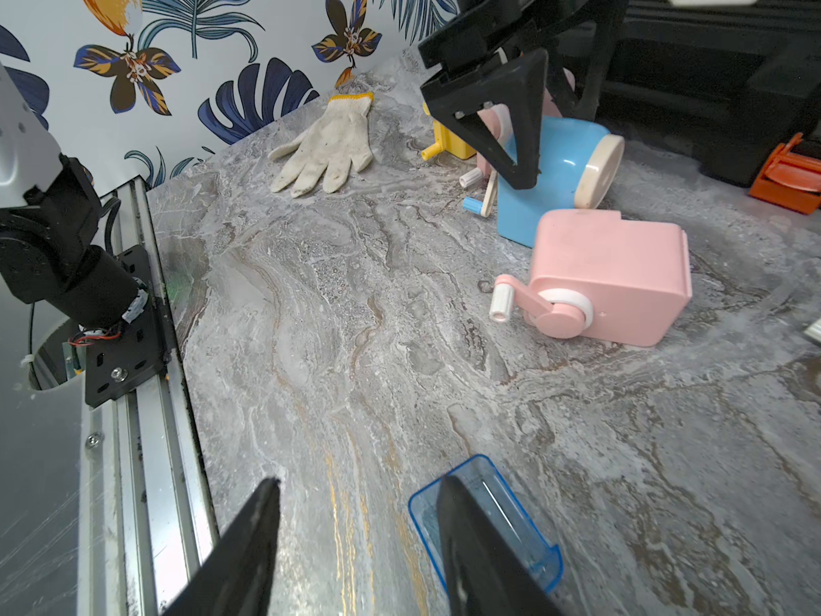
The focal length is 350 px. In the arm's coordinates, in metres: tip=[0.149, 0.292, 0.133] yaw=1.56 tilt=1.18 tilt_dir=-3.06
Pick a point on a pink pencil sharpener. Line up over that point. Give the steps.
Pink pencil sharpener: at (607, 287)
Spot straight below the gripper: (414, 558)
Gap right in the picture ≈ 0.126 m
Gap up in the picture ≈ 0.112 m
Picture right, in the arm's axes = (cos(yaw), sin(yaw)) = (cos(1.56), sin(1.56)) = (0.011, 1.000)
Picture up, in the arm's axes = (-sin(yaw), cos(yaw)) = (-1.000, 0.011)
Move = gap right × picture right + gap up × picture up = 0.126 × (0.011, 1.000) + 0.112 × (-1.000, 0.011) = (-0.111, 0.127) m
New position = tip + move = (0.149, 0.292) + (-0.111, 0.127) = (0.038, 0.419) m
Distance to move = √((-0.111)² + 0.127²) = 0.169 m
Lined up to begin with (within 0.02 m)? 0.169 ≥ 0.02, so no
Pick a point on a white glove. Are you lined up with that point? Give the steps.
White glove: at (333, 144)
Spot straight below the gripper: (414, 558)
Gap right in the picture ≈ -0.069 m
Gap up in the picture ≈ 0.424 m
Picture right, in the arm's axes = (cos(yaw), sin(yaw)) = (cos(1.56), sin(1.56)) = (0.011, 1.000)
Picture up, in the arm's axes = (-sin(yaw), cos(yaw)) = (-1.000, 0.011)
Move = gap right × picture right + gap up × picture up = -0.069 × (0.011, 1.000) + 0.424 × (-1.000, 0.011) = (-0.425, -0.064) m
New position = tip + move = (0.149, 0.292) + (-0.425, -0.064) = (-0.276, 0.228) m
Distance to move = √((-0.425)² + (-0.064)²) = 0.430 m
Lined up (within 0.02 m)? 0.430 ≥ 0.02, so no
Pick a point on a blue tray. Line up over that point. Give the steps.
Blue tray: at (477, 473)
Spot straight below the gripper: (414, 558)
Gap right in the picture ≈ 0.040 m
Gap up in the picture ≈ 0.038 m
Picture right, in the arm's axes = (cos(yaw), sin(yaw)) = (cos(1.56), sin(1.56)) = (0.011, 1.000)
Picture up, in the arm's axes = (-sin(yaw), cos(yaw)) = (-1.000, 0.011)
Move = gap right × picture right + gap up × picture up = 0.040 × (0.011, 1.000) + 0.038 × (-1.000, 0.011) = (-0.038, 0.040) m
New position = tip + move = (0.149, 0.292) + (-0.038, 0.040) = (0.111, 0.332) m
Distance to move = √((-0.038)² + 0.040²) = 0.055 m
Lined up to begin with (within 0.02 m)? 0.055 ≥ 0.02, so no
